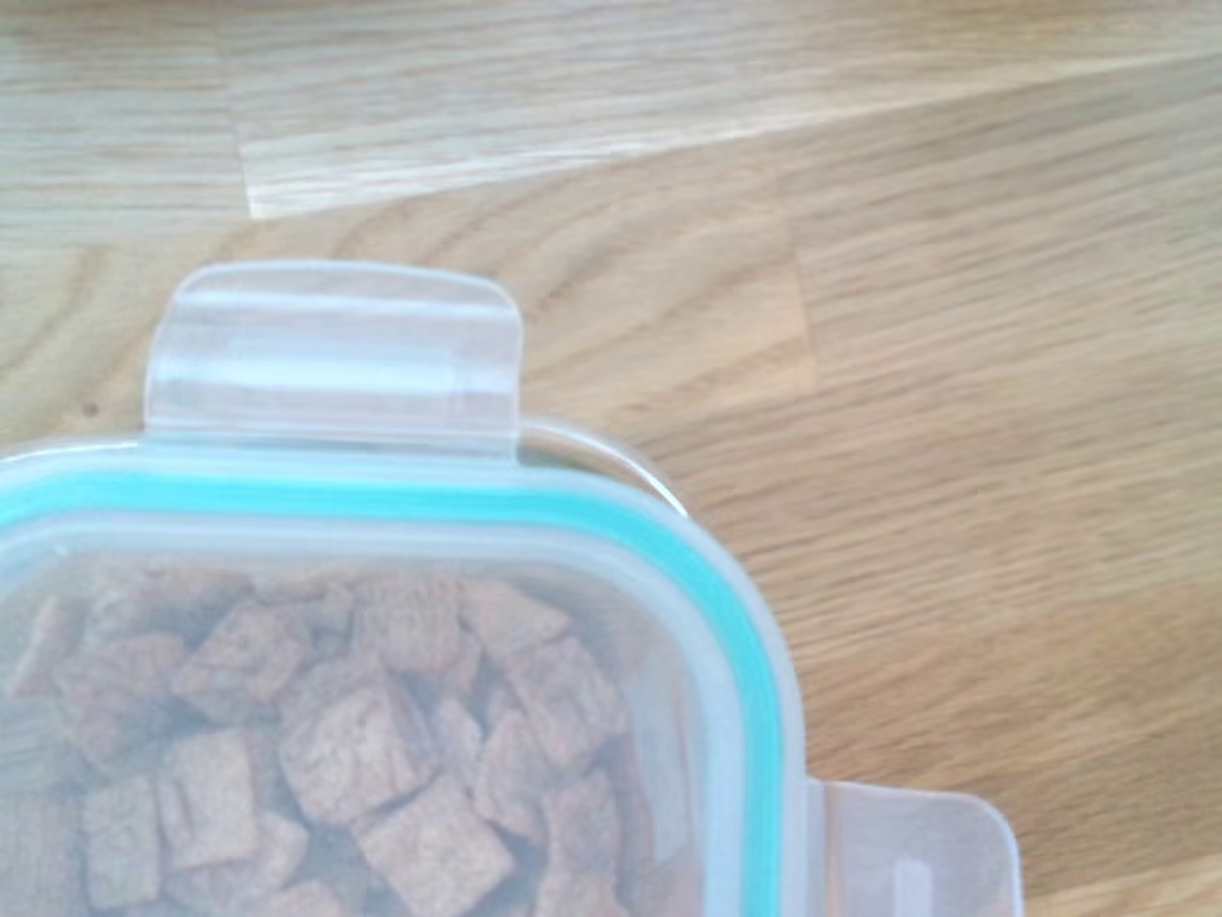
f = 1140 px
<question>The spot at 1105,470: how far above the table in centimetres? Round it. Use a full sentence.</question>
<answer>Relative to the table, the height of the spot at 1105,470 is 0 centimeters.</answer>
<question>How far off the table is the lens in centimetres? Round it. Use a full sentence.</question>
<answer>The camera is 22 centimeters above the table.</answer>
